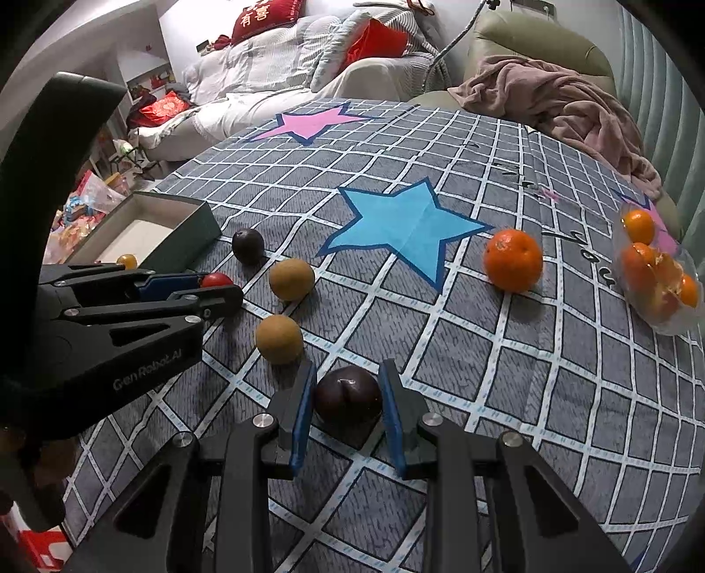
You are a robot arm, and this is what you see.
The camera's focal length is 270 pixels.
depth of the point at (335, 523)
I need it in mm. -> 90 mm
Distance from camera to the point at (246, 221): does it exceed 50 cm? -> no
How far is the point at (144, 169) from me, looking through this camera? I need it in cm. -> 202.5 cm
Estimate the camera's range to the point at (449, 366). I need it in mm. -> 128 mm
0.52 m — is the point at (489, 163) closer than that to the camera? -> yes
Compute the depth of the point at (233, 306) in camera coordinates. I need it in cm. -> 15.8 cm
